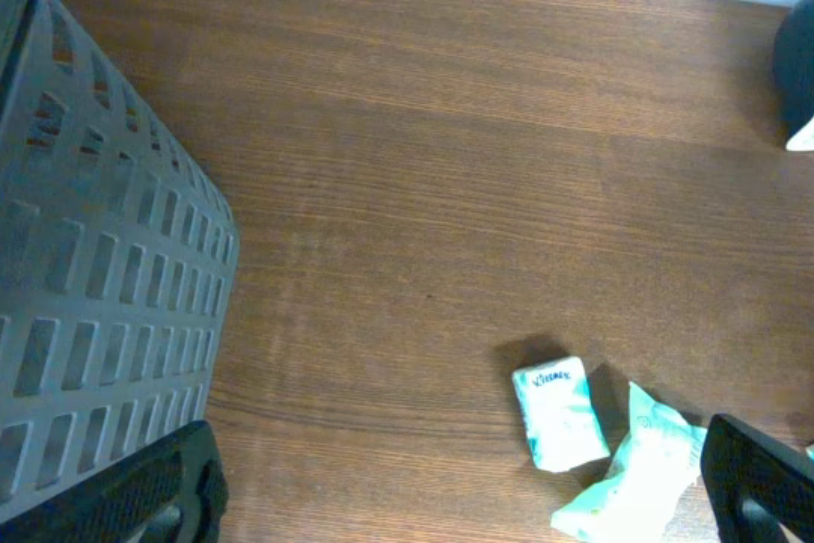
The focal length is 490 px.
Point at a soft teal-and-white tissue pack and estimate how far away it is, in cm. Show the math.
Pixel: (564, 438)
Edge pixels: (543, 364), (574, 466)
Apparent span = √((574 − 543)² + (466 − 364)²) = 107 px
Real span ≈ 7.6 cm
Depth = focal length × real span / apparent span = 490 × 7.6 / 107 = 34.8 cm
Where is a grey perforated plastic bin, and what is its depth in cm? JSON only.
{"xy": [109, 234], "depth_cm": 21.3}
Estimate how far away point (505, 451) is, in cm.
37.9
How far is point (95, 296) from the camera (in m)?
0.210
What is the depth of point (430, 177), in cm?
41.7
